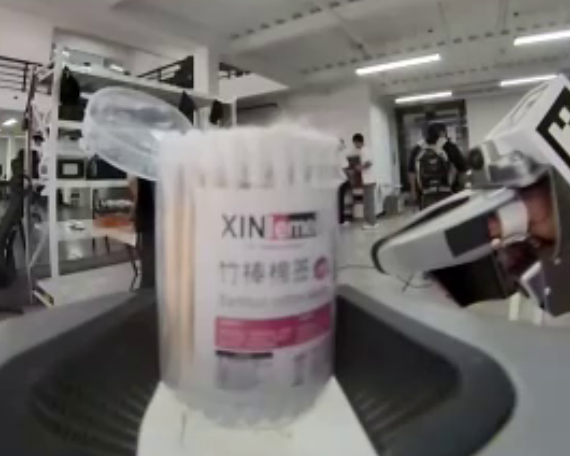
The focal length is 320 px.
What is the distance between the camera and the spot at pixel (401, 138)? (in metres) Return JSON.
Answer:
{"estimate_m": 6.50}
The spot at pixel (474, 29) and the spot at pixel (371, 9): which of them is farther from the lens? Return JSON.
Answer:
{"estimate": "spot at pixel (474, 29)"}
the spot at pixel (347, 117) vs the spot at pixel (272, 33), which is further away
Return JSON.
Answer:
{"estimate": "spot at pixel (347, 117)"}
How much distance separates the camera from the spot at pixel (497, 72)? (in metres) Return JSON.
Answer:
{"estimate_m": 5.15}
